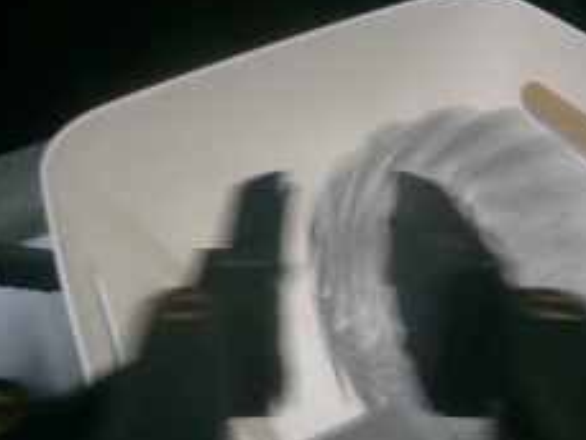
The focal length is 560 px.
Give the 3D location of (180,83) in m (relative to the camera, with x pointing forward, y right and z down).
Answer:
(0.267, -0.055, -0.067)

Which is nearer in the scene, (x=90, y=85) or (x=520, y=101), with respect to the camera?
(x=520, y=101)

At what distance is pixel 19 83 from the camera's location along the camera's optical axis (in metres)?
1.195

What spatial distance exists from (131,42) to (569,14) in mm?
1086

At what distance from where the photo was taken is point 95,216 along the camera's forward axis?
0.898 feet

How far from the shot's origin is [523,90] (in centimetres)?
31.8

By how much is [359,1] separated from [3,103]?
34.98 inches

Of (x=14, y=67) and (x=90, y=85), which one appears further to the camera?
(x=90, y=85)

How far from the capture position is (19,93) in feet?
3.973

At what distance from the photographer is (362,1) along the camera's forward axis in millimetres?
1401

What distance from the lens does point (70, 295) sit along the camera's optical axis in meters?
0.188

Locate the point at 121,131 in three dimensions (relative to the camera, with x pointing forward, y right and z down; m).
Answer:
(0.268, -0.083, -0.043)

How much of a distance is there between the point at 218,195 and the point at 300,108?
0.070 metres

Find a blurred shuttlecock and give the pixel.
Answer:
(356, 244)

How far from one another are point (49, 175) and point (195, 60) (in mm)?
1165

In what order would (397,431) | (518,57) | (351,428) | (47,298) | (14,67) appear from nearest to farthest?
1. (351,428)
2. (397,431)
3. (518,57)
4. (47,298)
5. (14,67)

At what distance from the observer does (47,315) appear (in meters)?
0.364

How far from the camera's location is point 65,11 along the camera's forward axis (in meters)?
1.120
